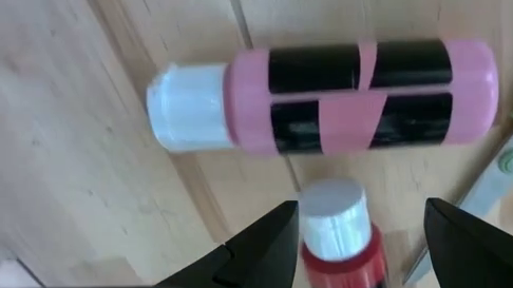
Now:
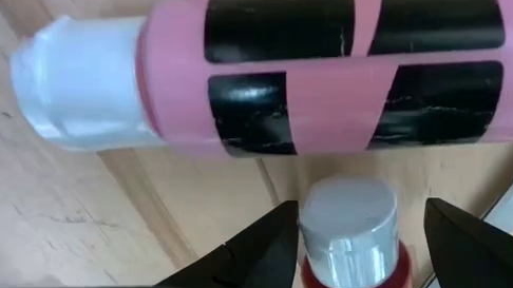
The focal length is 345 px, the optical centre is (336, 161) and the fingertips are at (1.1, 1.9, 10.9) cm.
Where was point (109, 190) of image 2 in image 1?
[174, 186]
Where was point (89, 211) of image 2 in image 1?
[157, 203]
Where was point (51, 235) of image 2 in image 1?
[126, 223]
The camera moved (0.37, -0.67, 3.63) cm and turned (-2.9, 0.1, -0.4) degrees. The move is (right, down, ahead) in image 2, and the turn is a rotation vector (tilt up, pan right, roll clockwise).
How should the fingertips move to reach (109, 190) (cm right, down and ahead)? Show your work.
Match in image 1: (174, 186)
Lens distortion: small
Without the rotation = (174, 186) rotated by (2.9, -0.1, 0.4) degrees = (174, 167)
Parallax in x = 174 - 109 = 65 px
Pixels from centre = 174 - 336 = -162 px
Depth = (focal length * move right - pixels from centre * move ahead) / parallax = (345 * 0.37 - (-162) * 3.63) / 65 = (127.65 - (-588.06)) / 65 = 715.71 / 65 = 11.0 cm
Right of the camera = (x - centre x) * depth / focal length = (109 - 336) * 11.0 / 345 = -7.2 cm
Down from the camera = (y - centre y) * depth / focal length = (190 - 161) * 11.0 / 345 = 0.9 cm
Offset = (right, down, depth) - fingertips = (-7.2, 0.9, 11.0) - (1.1, 1.9, 10.9) = (-8.3, -1.0, 0.1) cm
Between the fingers? no
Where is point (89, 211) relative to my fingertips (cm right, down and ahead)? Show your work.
Match in image 1: (157, 203)
Lens distortion: small
Without the rotation = (157, 203) rotated by (2.9, -0.1, 0.4) degrees = (157, 184)
Parallax in x = 157 - 89 = 68 px
Pixels from centre = 157 - 336 = -179 px
Depth = (focal length * move right - pixels from centre * move ahead) / parallax = (345 * 0.37 - (-179) * 3.63) / 68 = (127.65 - (-649.77)) / 68 = 777.42 / 68 = 11.4 cm
Right of the camera = (x - centre x) * depth / focal length = (89 - 336) * 11.4 / 345 = -8.2 cm
Down from the camera = (y - centre y) * depth / focal length = (211 - 161) * 11.4 / 345 = 1.7 cm
Offset = (right, down, depth) - fingertips = (-8.2, 1.7, 11.4) - (1.1, 1.9, 10.9) = (-9.3, -0.2, 0.5) cm
Between the fingers? no
